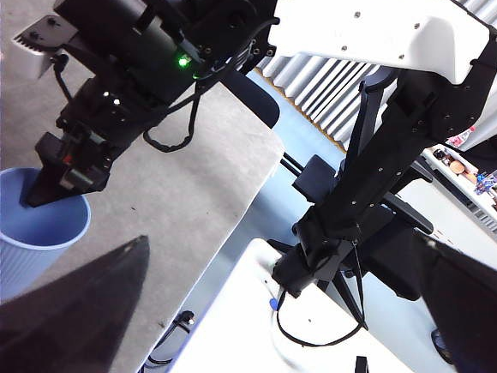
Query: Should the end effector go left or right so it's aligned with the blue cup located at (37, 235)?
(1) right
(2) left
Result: (2)
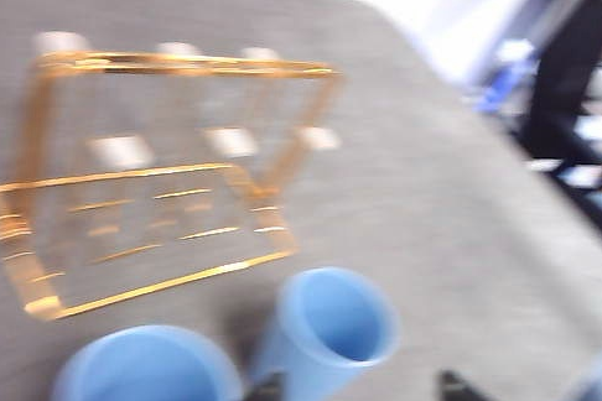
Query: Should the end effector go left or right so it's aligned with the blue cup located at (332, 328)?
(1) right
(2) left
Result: (2)
